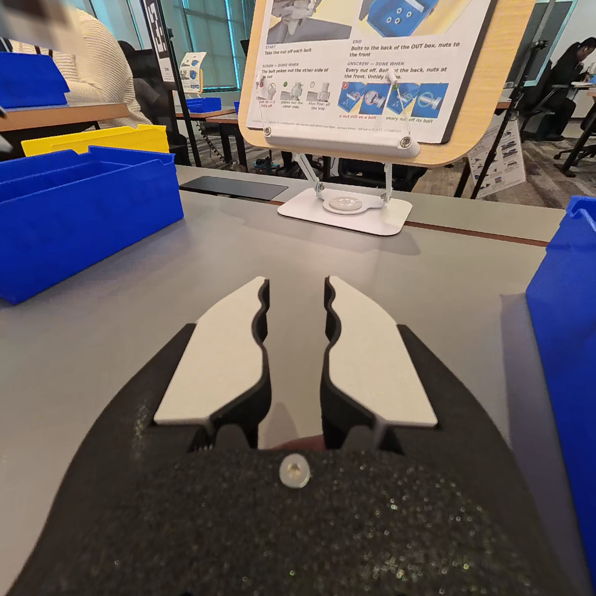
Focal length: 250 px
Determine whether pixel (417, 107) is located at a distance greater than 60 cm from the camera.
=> Nope
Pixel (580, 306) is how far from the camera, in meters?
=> Roughly 0.18 m.
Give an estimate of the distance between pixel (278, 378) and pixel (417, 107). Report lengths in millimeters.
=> About 342 mm apart.
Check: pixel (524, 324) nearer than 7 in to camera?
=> Nope
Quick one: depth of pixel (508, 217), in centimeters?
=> Looks like 44 cm.
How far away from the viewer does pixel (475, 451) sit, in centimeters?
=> 6 cm, roughly.
